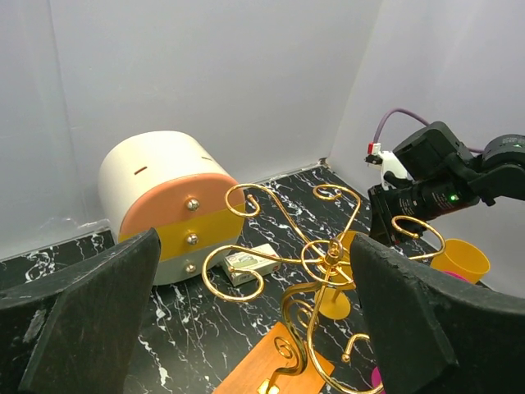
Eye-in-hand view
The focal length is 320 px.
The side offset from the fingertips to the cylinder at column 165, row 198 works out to 13.6 cm to the left.
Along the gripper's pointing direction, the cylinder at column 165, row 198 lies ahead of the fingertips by 22.7 cm.
